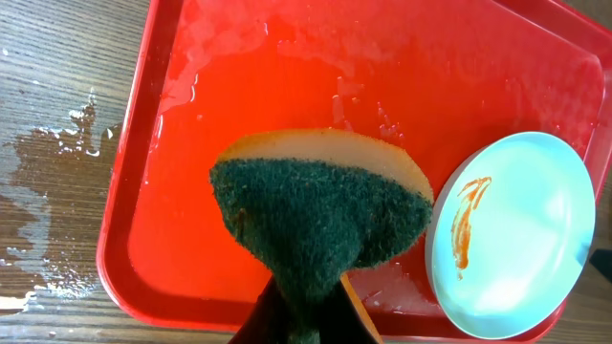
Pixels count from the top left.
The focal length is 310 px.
- How far from the camera would you say the surface at (46, 55) is? No need to be exact.
- 7 inches
- Find the distance between the surface at (289, 37) and the camera. No need to be exact.
- 8 inches
- What's the straight distance from the surface at (355, 308) over to the surface at (289, 37)? No need to be exact.
- 7 inches
- The surface at (355, 308) is less than 4 inches from camera, true? (Y/N)
- Y
- What's the depth of the surface at (404, 324) in this frame? No need to be exact.
- 10 inches
- distance camera the surface at (570, 222)
No need to be exact.
- 12 inches
- Estimate the camera's range to the surface at (36, 53). No need to be exact.
- 7 inches
